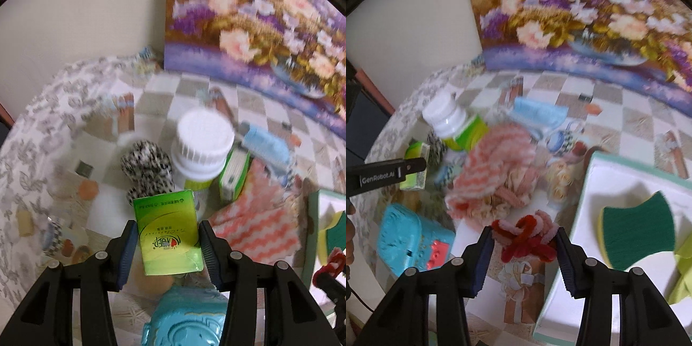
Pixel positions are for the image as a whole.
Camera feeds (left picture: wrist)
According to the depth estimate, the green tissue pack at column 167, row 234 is 11cm from the camera.
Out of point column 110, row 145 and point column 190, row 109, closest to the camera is point column 110, row 145.
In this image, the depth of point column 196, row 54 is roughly 28cm.
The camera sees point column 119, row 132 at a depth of 25cm.
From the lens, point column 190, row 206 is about 12cm away.
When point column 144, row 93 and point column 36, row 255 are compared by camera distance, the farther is point column 144, row 93.
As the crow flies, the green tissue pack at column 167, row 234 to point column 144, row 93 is 28cm.
